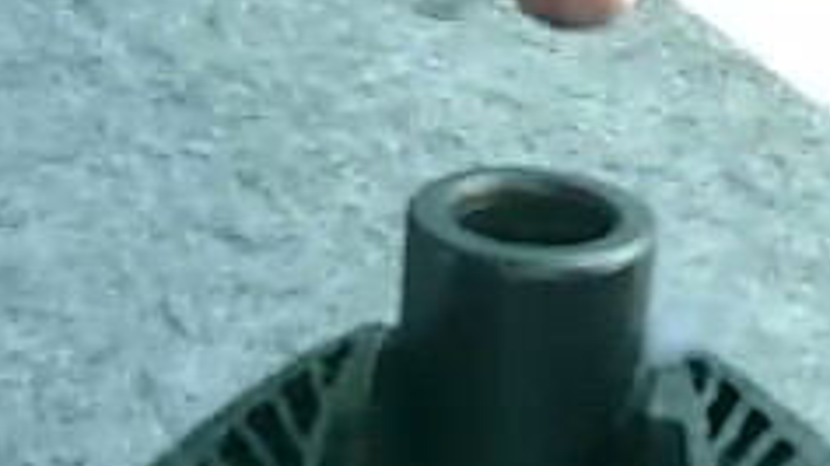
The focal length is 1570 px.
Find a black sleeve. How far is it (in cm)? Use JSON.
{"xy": [520, 415], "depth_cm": 11.8}
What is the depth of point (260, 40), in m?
0.363
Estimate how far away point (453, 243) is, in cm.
11.7
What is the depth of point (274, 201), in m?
0.320
